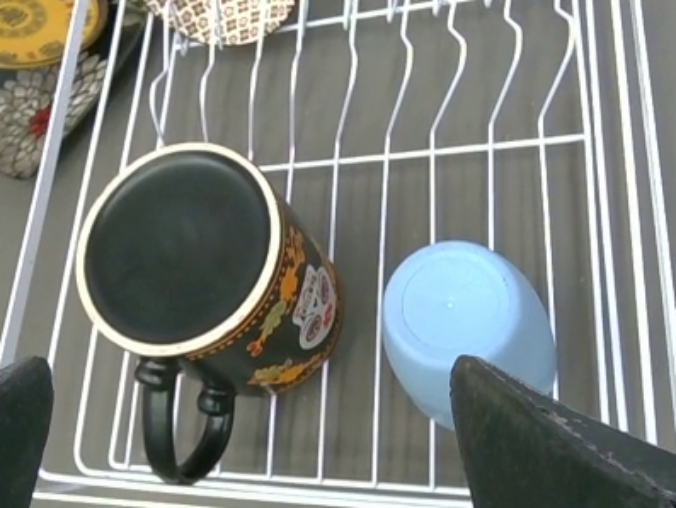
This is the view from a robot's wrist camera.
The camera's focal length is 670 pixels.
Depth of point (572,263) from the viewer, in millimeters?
about 380 millimeters
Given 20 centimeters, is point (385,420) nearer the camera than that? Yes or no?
no
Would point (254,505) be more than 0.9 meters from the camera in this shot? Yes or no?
no
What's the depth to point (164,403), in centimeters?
about 29.3 centimeters
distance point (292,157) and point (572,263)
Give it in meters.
about 0.186 meters
